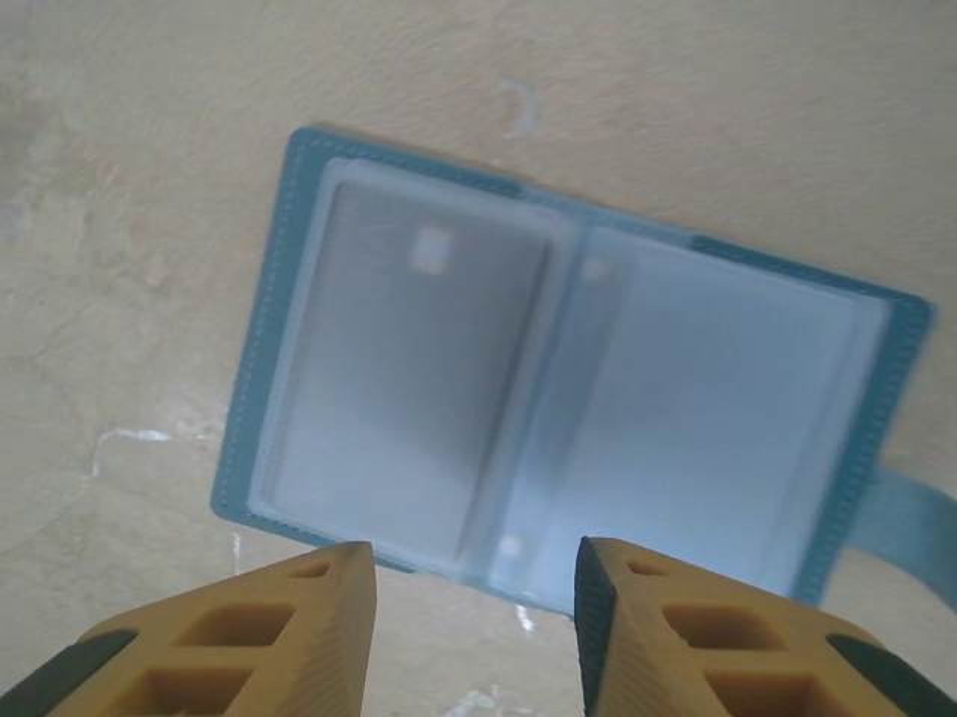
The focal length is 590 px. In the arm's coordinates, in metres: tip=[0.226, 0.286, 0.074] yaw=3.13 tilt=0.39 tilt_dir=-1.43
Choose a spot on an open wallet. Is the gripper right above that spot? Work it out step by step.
Open wallet: at (567, 389)
Going straight down, the gripper lands at: (495, 471)
Gap right in the picture ≈ 0.018 m
Gap up in the picture ≈ 0.021 m
Picture right, in the arm's axes = (cos(yaw), sin(yaw)) = (cos(3.13), sin(3.13)) = (-1.000, 0.012)
Picture up, in the arm's axes = (-sin(yaw), cos(yaw)) = (-0.012, -1.000)
Move = gap right · picture right + gap up · picture up = 0.018 · (-1.000, 0.012) + 0.021 · (-0.012, -1.000) = (-0.018, -0.021) m
New position = tip + move = (0.226, 0.286) + (-0.018, -0.021) = (0.208, 0.265) m
Distance to move = √((-0.018)² + (-0.021)²) = 0.028 m
Lined up (within 0.02 m)? 0.028 ≥ 0.02, so no
